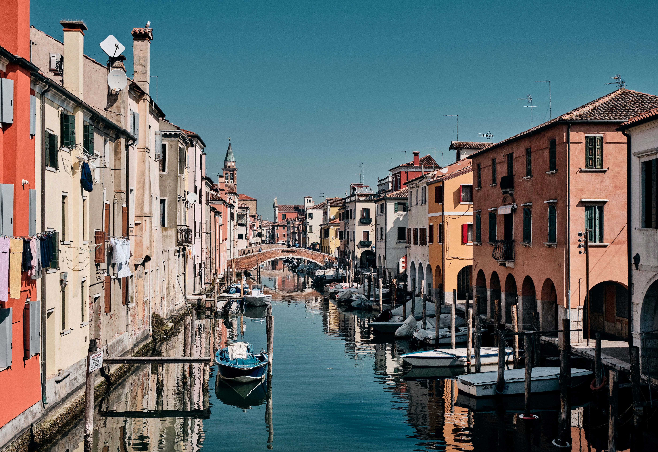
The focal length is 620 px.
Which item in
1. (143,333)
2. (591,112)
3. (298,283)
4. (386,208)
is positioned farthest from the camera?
(298,283)

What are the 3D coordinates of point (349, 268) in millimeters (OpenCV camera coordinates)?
(2222, 4622, 66750)

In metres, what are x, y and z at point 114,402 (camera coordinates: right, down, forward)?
(-6.95, 5.71, 19.92)

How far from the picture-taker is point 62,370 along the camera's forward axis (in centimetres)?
1647

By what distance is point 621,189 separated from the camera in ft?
76.0

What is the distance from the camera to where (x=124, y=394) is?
2108 centimetres

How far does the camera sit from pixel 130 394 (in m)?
21.3

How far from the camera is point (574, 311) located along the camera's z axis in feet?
76.1

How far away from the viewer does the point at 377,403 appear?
837 inches

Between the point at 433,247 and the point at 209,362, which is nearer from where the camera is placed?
the point at 209,362

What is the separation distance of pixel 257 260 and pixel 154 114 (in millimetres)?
46130

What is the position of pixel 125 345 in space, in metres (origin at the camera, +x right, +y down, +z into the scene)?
(-7.94, 4.67, 23.98)

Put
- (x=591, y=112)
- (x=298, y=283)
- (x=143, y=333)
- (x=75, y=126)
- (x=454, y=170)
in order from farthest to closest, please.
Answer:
1. (x=298, y=283)
2. (x=454, y=170)
3. (x=143, y=333)
4. (x=591, y=112)
5. (x=75, y=126)

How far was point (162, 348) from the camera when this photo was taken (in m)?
29.7

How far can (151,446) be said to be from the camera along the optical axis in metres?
16.5

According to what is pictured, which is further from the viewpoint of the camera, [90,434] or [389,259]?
[389,259]

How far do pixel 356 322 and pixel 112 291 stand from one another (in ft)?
77.3

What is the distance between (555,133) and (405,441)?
44.1ft

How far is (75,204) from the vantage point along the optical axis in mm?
18094

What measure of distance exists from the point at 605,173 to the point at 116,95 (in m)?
19.0

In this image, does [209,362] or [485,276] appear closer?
[209,362]

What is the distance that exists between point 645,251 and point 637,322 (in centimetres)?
214

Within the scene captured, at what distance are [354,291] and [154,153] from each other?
91.4ft
